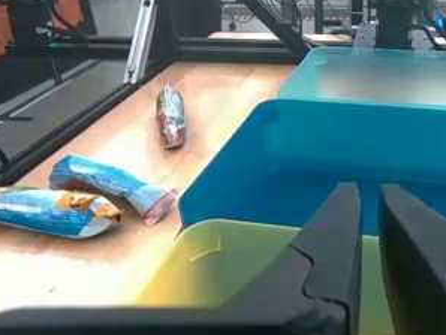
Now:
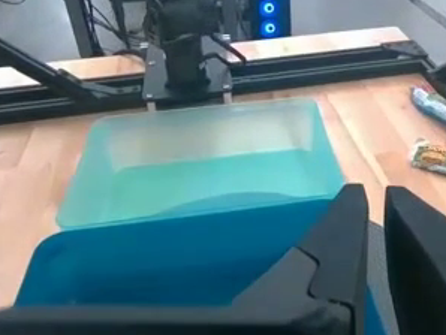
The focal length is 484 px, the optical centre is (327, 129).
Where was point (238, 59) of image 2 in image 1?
[445, 41]
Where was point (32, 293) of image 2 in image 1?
[249, 135]
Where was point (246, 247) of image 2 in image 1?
[443, 156]
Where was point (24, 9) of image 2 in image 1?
hidden
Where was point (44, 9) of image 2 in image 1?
hidden
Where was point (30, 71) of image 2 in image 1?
[265, 16]
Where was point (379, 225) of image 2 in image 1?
out of view
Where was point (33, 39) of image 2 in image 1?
hidden
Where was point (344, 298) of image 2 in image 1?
on the gripper
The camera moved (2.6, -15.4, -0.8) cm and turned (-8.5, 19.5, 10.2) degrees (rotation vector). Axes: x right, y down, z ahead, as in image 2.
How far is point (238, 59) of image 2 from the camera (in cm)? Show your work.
Match in image 1: (445, 41)
Lens distortion: small
Without the rotation = (445, 41) rotated by (8.5, -19.5, -10.2) degrees = (255, -39)
Parallax in y = -39 − 59 = -98 px
Pixels from centre = -39 − 129 = -168 px
Depth = (focal length × move down − pixels from centre × move ahead) ÷ parallax = (484 × (-15.4) − (-168) × (-0.8)) ÷ (-98) = (-7453.6 − 134.4) ÷ (-98) = -7588 ÷ (-98) = 77.4 cm
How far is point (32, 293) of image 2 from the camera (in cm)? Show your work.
Match in image 1: (249, 135)
Lens distortion: small
Without the rotation = (249, 135) rotated by (8.5, -19.5, -10.2) degrees = (58, 90)
Parallax in y = 90 − 293 = -203 px
Pixels from centre = 90 − 129 = -39 px
Depth = (focal length × move down − pixels from centre × move ahead) ÷ parallax = (484 × (-15.4) − (-39) × (-0.8)) ÷ (-203) = (-7453.6 − 31.2) ÷ (-203) = -7484.8 ÷ (-203) = 36.9 cm
